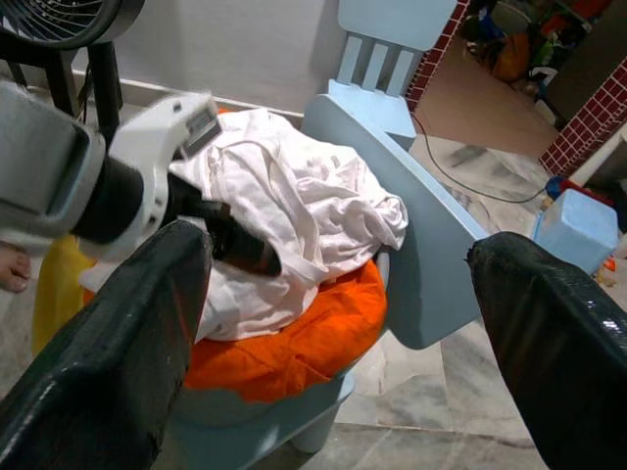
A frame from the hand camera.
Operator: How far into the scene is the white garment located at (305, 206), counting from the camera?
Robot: Approximately 39.2 cm
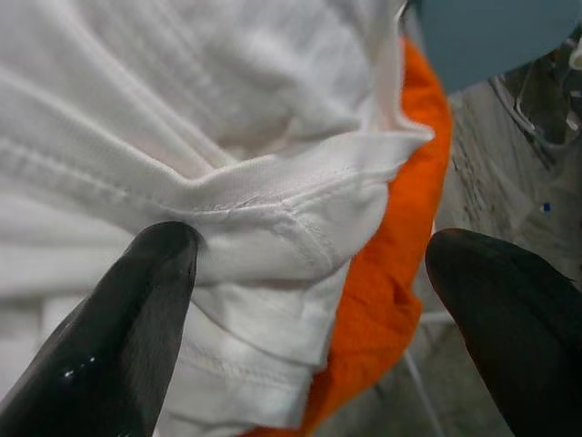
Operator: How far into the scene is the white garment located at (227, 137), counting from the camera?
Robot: Approximately 10.9 cm
